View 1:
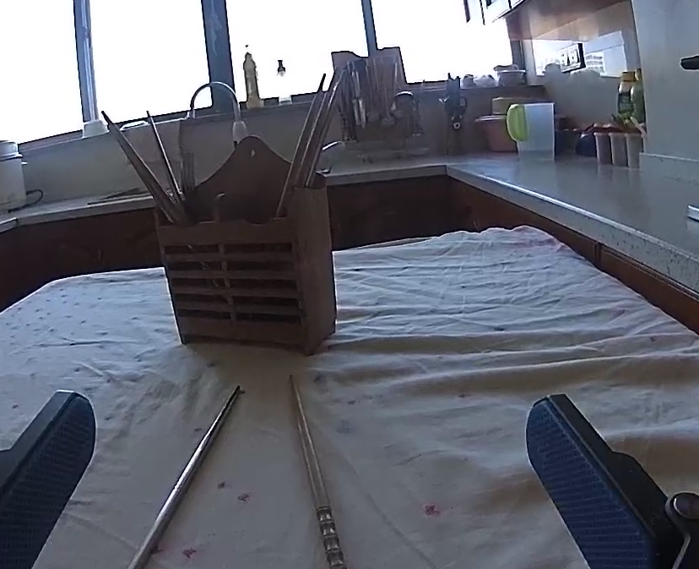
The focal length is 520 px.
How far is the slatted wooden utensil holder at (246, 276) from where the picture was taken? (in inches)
About 17.2 inches
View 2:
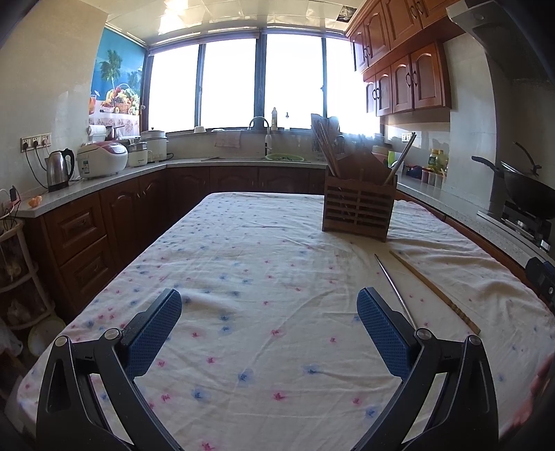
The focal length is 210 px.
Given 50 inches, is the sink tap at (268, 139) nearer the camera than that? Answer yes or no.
No
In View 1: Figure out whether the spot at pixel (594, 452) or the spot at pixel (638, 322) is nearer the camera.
The spot at pixel (594, 452)
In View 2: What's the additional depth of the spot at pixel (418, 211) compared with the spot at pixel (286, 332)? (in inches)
About 16.5 inches
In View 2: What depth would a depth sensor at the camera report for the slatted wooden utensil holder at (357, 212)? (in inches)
About 15.8 inches
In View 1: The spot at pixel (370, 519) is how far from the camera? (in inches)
About 9.3 inches
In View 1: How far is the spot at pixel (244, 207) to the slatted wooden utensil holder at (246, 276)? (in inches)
About 2.5 inches
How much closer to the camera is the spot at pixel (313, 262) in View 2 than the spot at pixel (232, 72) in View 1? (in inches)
69.1 inches
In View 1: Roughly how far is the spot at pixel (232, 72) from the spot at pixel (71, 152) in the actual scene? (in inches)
About 31.6 inches
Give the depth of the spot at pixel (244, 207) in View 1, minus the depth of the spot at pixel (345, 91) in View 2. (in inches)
-53.1 inches
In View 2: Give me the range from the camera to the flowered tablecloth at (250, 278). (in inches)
About 11.0 inches
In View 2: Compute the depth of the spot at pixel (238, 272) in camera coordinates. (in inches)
About 11.4 inches
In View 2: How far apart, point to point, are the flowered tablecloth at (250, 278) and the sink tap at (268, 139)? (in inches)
About 66.1 inches
